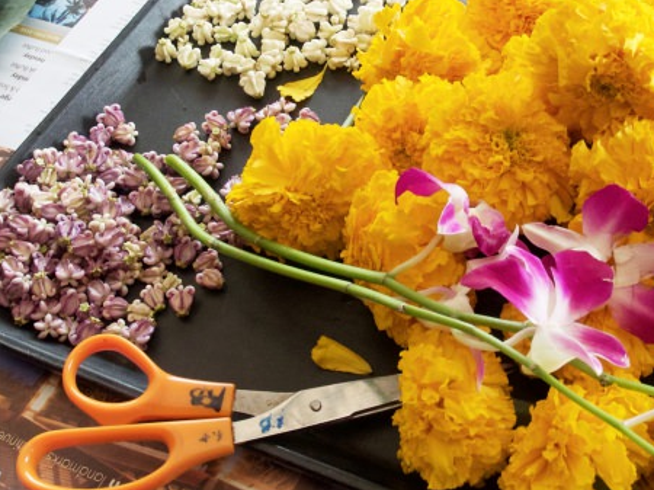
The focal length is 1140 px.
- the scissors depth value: 0.46 metres
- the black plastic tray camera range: 0.51 metres
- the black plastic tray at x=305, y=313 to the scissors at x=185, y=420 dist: 0.08 metres
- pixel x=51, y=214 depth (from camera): 0.54 metres
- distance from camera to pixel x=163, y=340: 0.51 metres
